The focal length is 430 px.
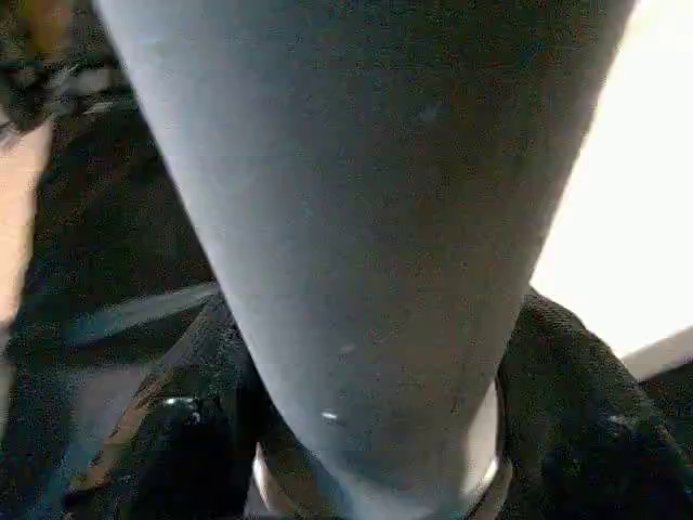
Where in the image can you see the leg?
[358,216]

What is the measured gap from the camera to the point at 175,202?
207 mm

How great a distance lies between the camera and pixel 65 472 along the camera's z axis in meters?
0.131

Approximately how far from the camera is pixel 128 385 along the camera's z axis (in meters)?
0.147
